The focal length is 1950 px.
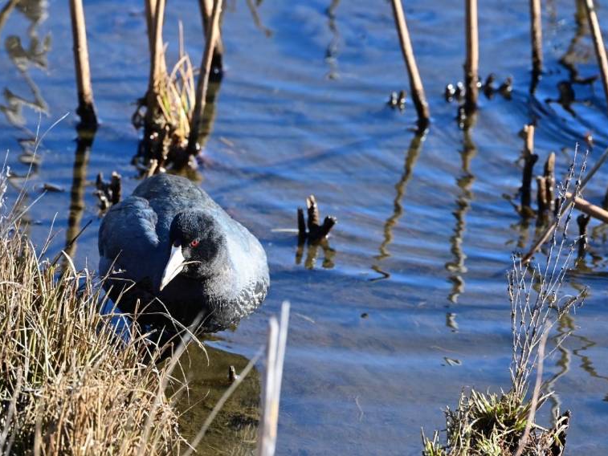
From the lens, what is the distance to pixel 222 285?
10.2 meters

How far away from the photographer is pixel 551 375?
409 inches

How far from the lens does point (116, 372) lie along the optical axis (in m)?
7.65

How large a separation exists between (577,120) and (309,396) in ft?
24.4

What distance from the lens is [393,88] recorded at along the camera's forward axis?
17299 mm

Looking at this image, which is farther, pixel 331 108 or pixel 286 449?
pixel 331 108

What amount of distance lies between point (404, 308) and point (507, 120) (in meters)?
5.28

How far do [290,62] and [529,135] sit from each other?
475cm

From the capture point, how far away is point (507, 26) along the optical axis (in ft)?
64.1

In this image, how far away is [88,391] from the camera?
7072mm

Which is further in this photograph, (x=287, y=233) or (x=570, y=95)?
(x=570, y=95)

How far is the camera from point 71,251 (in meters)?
12.3

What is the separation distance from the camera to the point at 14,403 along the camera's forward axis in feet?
21.7

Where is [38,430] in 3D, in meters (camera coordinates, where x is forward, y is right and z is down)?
(6.43, -0.87, 0.67)

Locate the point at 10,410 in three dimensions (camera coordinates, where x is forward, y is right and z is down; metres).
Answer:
(6.38, -0.96, 0.60)

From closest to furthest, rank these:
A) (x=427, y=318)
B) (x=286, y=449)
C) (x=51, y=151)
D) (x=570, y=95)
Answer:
(x=286, y=449) < (x=427, y=318) < (x=51, y=151) < (x=570, y=95)

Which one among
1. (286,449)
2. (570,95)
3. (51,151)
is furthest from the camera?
(570,95)

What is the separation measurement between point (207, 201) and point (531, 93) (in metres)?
6.64

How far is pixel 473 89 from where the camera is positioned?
16316 mm

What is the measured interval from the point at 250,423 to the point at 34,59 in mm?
8363

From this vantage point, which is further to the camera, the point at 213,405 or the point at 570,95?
the point at 570,95

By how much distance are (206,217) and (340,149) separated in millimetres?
5472

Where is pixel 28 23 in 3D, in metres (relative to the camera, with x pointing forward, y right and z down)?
(18.21, -2.57, -1.91)
